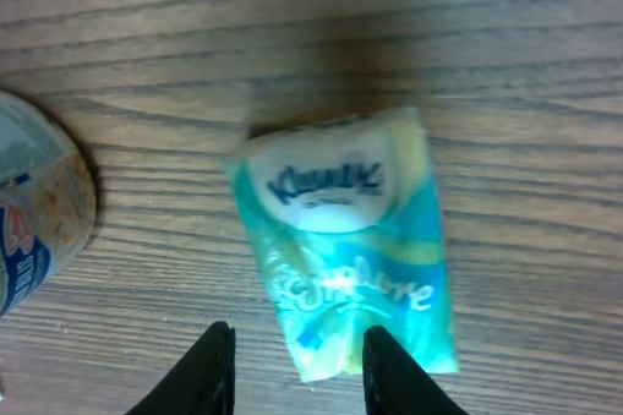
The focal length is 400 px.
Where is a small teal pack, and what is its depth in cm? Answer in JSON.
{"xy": [333, 180], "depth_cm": 9.5}
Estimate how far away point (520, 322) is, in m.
0.14
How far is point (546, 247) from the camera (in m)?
0.12
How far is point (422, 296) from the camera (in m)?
0.11
